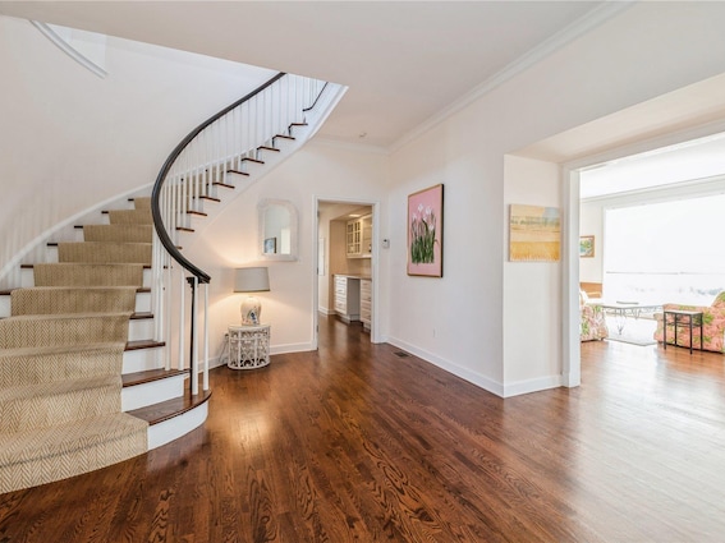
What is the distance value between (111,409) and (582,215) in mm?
10104

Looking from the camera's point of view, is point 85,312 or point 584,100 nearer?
point 584,100

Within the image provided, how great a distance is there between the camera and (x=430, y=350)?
4411 mm

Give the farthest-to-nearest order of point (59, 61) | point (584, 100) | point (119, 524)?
point (59, 61)
point (584, 100)
point (119, 524)

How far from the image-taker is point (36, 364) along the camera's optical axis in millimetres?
2480

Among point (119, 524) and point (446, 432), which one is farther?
point (446, 432)

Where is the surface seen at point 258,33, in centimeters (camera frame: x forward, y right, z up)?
(268, -76, 178)

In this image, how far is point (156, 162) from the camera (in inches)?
187

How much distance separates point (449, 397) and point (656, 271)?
24.1ft

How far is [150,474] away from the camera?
2100 millimetres

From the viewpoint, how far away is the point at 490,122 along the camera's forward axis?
338 cm

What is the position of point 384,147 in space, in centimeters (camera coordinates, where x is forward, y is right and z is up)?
(533, 34, 188)

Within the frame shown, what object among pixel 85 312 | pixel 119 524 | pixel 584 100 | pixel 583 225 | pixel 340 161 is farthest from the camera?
pixel 583 225

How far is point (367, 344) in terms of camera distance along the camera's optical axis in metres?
5.38

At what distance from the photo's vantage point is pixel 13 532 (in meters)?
1.66

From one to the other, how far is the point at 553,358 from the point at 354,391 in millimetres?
2031

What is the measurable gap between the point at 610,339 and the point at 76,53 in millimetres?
8032

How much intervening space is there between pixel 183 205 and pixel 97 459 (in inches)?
106

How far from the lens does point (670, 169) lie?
5524 millimetres

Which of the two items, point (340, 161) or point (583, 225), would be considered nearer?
point (340, 161)

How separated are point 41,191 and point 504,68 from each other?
453 centimetres

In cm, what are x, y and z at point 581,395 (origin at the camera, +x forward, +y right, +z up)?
(322, 207, -117)

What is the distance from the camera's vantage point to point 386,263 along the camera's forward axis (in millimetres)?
5459
